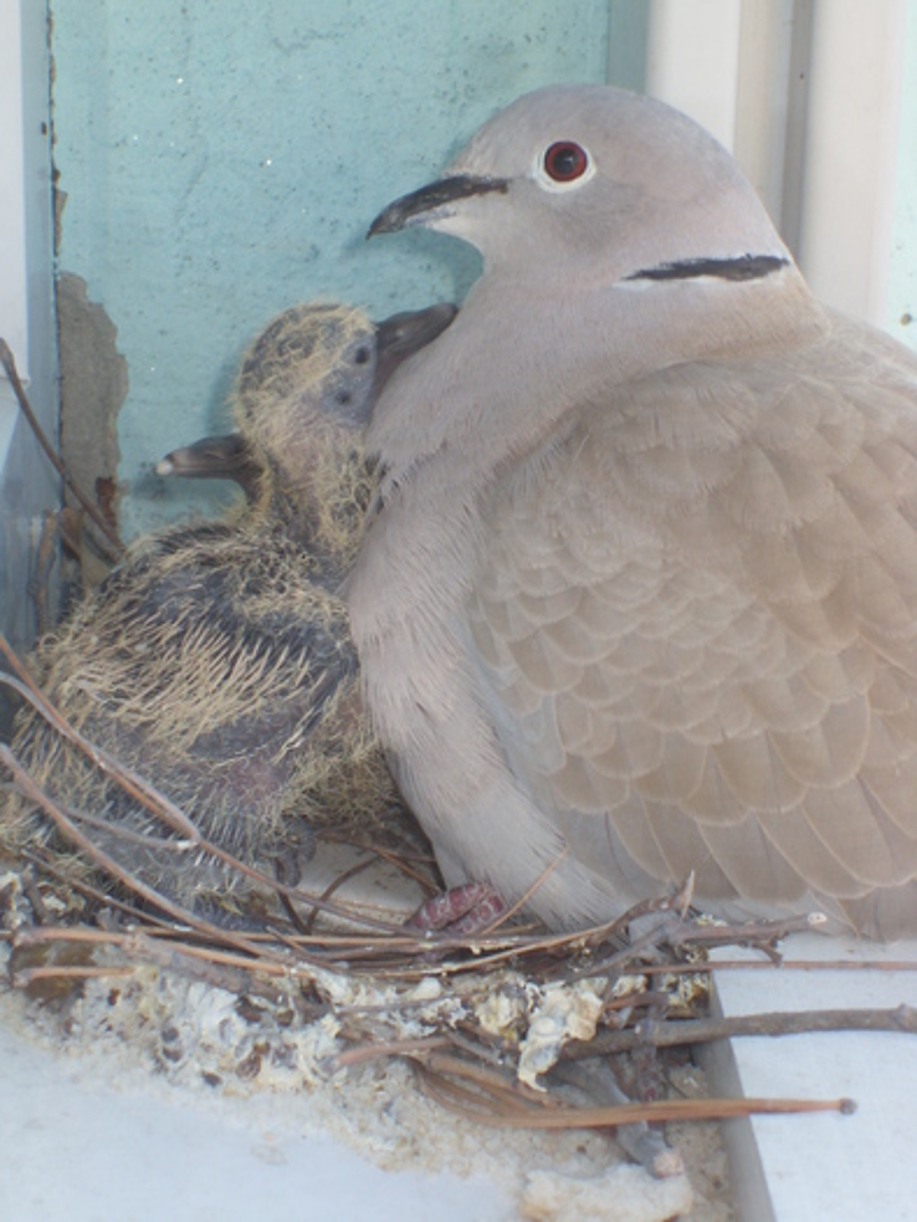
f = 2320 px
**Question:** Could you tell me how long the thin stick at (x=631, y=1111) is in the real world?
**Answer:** 5.7 centimeters

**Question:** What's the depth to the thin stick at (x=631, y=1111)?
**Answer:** 31.2 centimeters

